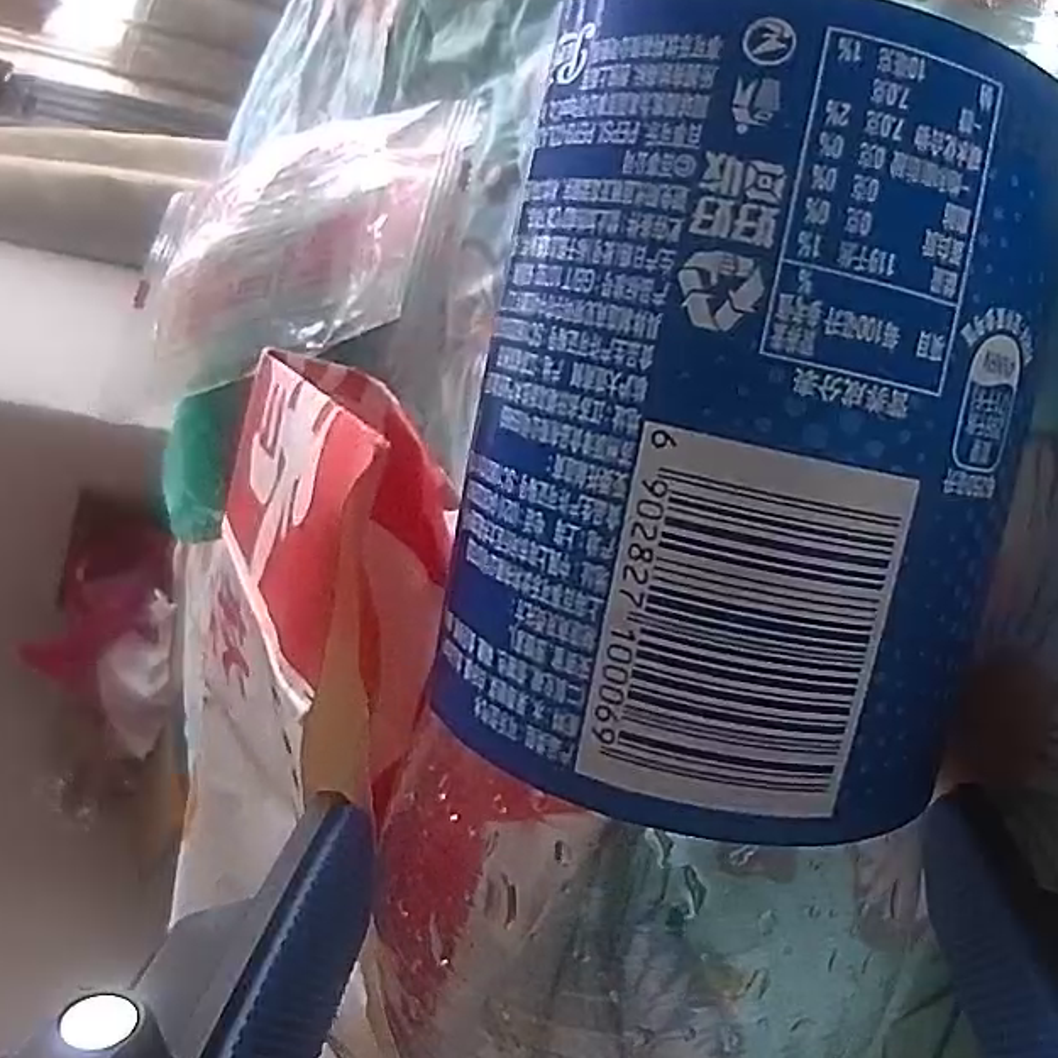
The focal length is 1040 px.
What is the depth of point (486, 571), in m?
0.096
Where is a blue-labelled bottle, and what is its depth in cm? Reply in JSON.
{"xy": [786, 268], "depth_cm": 7.9}
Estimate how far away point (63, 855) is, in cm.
146.1
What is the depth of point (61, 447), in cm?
114.7
